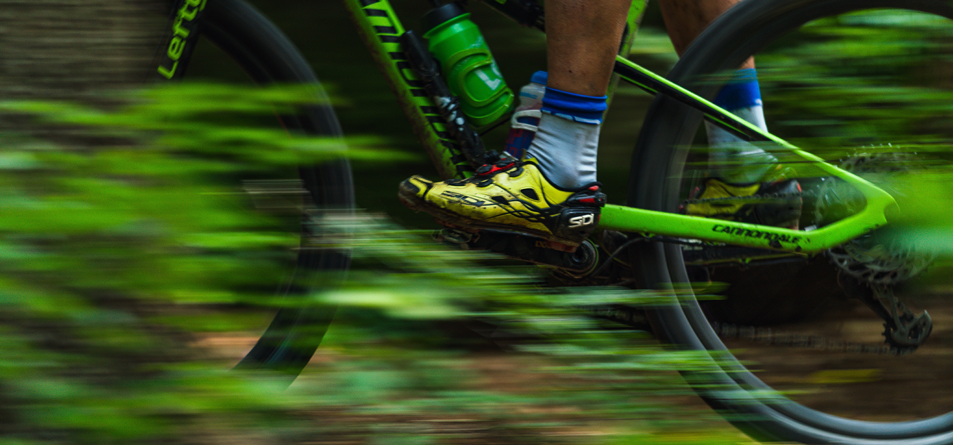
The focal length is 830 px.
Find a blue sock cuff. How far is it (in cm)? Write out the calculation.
Location: (574, 106)
Opposite edges: (542, 100), (604, 111)
Size in the image = √((604 - 542)² + (111 - 100)²) = 63 px
Actual size ≈ 8.7 cm
Distance = focal length × actual size / size in the image = 830 × 8.7 / 63 = 114.6 cm
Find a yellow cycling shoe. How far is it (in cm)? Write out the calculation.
Location: (510, 202)
Opposite edges: (399, 191), (597, 213)
Size in the image = √((597 - 399)² + (213 - 191)²) = 199 px
Actual size ≈ 27.6 cm
Distance = focal length × actual size / size in the image = 830 × 27.6 / 199 = 115.1 cm
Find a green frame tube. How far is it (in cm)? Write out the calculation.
Location: (742, 228)
Opposite edges: (608, 206), (886, 223)
Size in the image = √((886 - 608)² + (223 - 206)²) = 279 px
Actual size ≈ 39.5 cm
Distance = focal length × actual size / size in the image = 830 × 39.5 / 279 = 117.5 cm
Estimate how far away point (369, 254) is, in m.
0.83
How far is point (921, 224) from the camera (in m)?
0.78
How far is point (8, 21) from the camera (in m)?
0.75
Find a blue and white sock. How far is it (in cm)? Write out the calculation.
Location: (729, 145)
Opposite edges: (737, 183), (741, 70)
Size in the image = √((741 - 737)² + (183 - 70)²) = 113 px
Actual size ≈ 16.4 cm
Distance = focal length × actual size / size in the image = 830 × 16.4 / 113 = 120.5 cm
